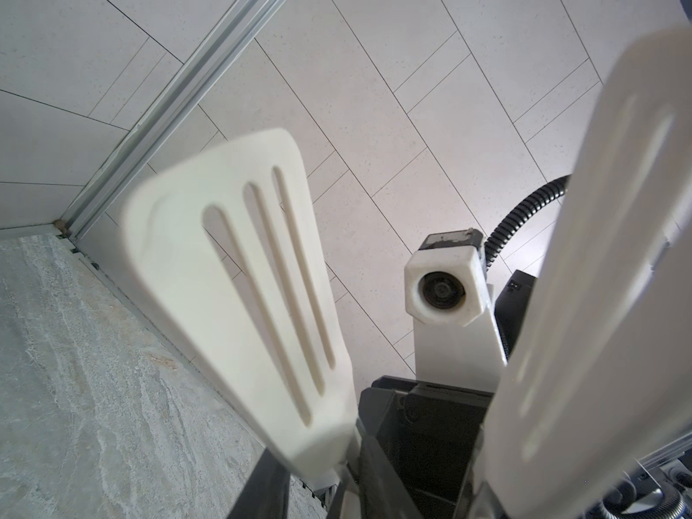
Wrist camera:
Question: Compare the depth of the point at 1,294 and the point at 436,108; which is closer to the camera?
Answer: The point at 1,294.

Question: The point at 603,49 and the point at 528,34: distance, in millimeters?
Answer: 115 millimeters.

Question: Estimate the true distance between the point at 37,445 and the point at 1,294. Measure in millimeters.
Answer: 185 millimeters.

